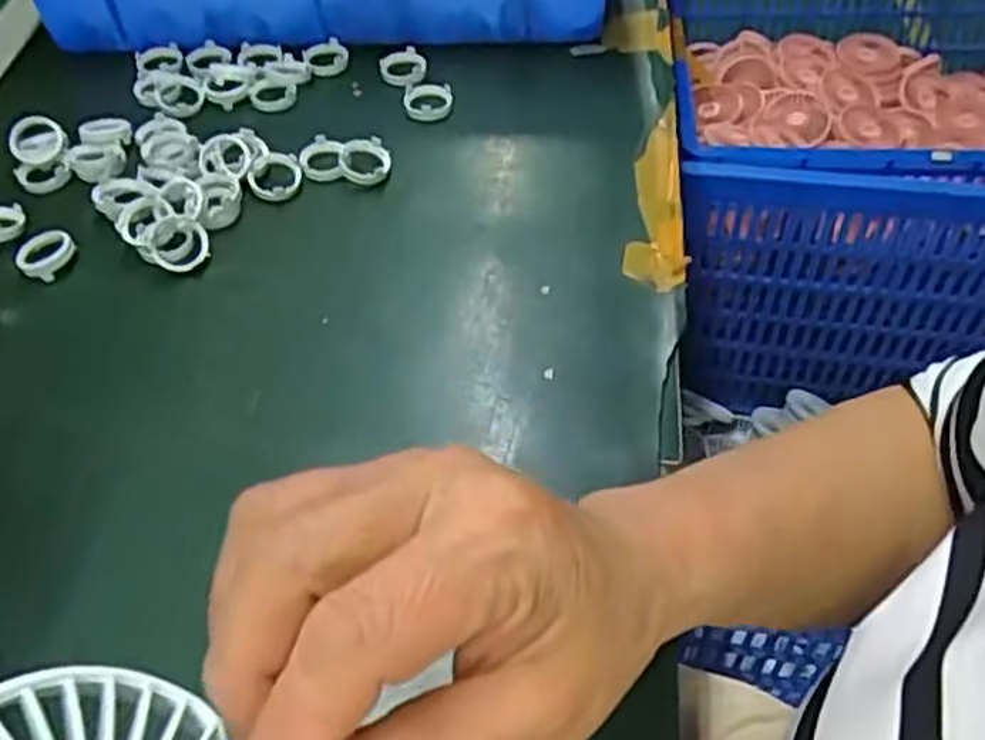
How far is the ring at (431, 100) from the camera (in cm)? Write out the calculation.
Edges: (403, 103), (453, 103)
Actual size ≈ 2.8 cm
Size in pixels = 453 - 403 = 50 px
Focal length ≈ 910 px
Depth = focal length · actual size / size in pixels = 910 · 2.8 / 50 = 51.0 cm
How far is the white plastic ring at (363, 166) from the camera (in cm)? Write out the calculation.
Edges: (339, 162), (392, 162)
Actual size ≈ 2.8 cm
Size in pixels = 392 - 339 = 53 px
Depth = focal length · actual size / size in pixels = 910 · 2.8 / 53 = 48.1 cm
